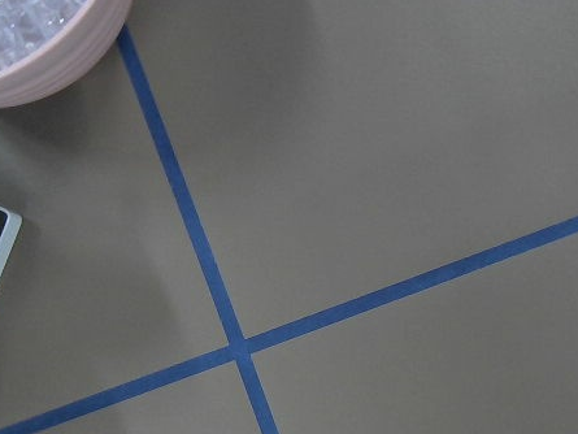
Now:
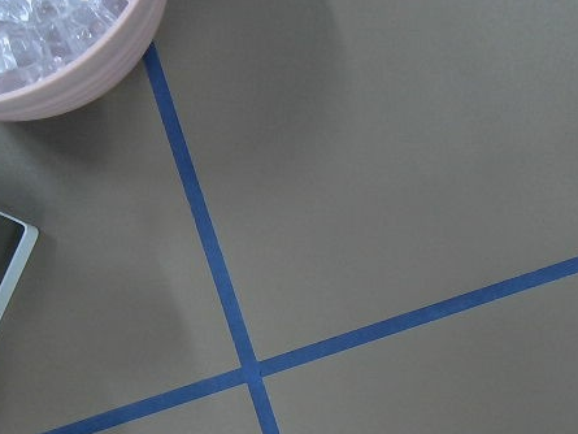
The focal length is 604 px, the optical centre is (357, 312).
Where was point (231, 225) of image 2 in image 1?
[213, 205]
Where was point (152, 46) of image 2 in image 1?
[125, 28]
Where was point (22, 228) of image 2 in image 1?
[5, 216]
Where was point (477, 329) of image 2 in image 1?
[460, 299]
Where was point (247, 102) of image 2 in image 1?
[223, 81]
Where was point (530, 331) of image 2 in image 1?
[513, 299]
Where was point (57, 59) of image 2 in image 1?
[29, 44]
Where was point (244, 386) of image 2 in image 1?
[233, 363]
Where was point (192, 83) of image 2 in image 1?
[168, 65]
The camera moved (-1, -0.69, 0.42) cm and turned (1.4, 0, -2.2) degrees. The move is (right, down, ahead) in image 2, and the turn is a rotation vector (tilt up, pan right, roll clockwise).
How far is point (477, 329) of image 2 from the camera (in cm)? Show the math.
In image 1: (460, 299)
Lens distortion: small
Without the rotation = (460, 299) rotated by (-1.4, 0, 2.2) degrees = (460, 318)
Disparity in x = 460 − 477 = -17 px
Pixels from centre = 460 − 357 = 103 px
Depth = (focal length × move right − pixels from centre × move ahead) / disparity = (604 × (-1) − 103 × 0.42) / (-17) = (-604 − 43.26) / (-17) = -647.26 / (-17) = 38.1 cm
